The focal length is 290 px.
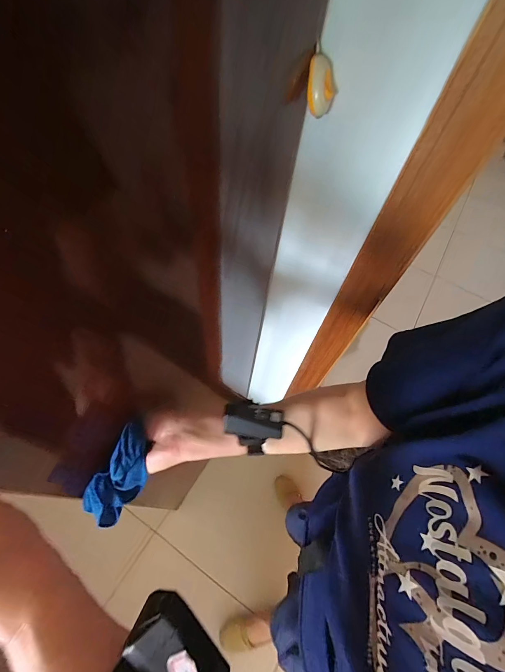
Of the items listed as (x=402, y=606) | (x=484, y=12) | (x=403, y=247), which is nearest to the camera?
(x=402, y=606)

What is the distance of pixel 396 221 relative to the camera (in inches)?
16.61

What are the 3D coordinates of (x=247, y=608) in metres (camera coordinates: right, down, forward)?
(-0.018, 0.990, 1.059)

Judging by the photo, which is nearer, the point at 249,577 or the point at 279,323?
the point at 279,323

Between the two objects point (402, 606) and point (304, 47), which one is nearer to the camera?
point (402, 606)

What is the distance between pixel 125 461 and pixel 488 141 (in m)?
0.543

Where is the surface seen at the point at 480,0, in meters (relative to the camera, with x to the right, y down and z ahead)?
(0.206, -0.304, 0.271)

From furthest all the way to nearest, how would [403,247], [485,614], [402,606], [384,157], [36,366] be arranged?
[36,366], [384,157], [403,247], [402,606], [485,614]

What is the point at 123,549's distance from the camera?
3.533 feet

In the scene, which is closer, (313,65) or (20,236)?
(313,65)

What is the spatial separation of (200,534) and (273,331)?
942mm

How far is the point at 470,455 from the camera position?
0.632 feet

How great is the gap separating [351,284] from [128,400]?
3.601 ft

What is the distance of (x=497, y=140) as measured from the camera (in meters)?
0.323

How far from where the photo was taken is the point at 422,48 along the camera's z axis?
29.5cm

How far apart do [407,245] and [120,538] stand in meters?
1.319

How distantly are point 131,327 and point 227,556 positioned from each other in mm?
984

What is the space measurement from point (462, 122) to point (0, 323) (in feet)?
3.854

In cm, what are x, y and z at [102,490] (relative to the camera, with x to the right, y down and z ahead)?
(-18.6, 19.2, 36.2)

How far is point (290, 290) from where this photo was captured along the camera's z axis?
2.124 ft

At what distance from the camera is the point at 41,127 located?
2.059ft

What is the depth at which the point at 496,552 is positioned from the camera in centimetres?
16.2

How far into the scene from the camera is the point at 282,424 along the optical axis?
33.9cm
